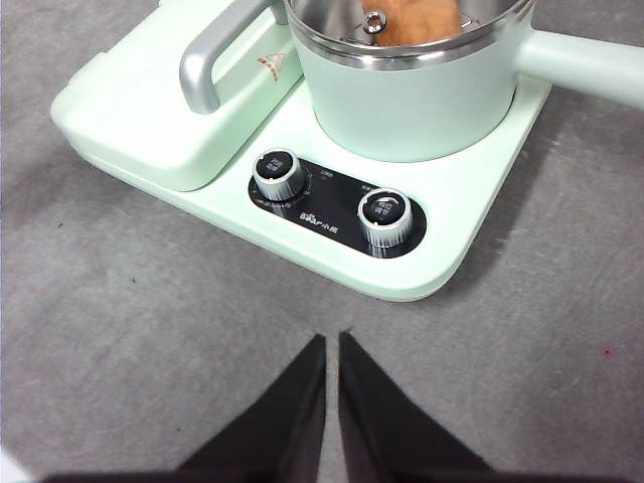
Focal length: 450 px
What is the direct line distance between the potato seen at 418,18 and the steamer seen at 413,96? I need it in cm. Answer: 5.0 centimeters
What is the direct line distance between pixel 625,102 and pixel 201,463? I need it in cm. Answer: 29.0 centimeters
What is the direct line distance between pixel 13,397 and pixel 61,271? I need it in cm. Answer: 10.8 centimeters
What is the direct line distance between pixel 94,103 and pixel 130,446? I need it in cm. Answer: 26.3 centimeters
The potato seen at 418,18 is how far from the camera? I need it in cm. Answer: 27.8 centimeters
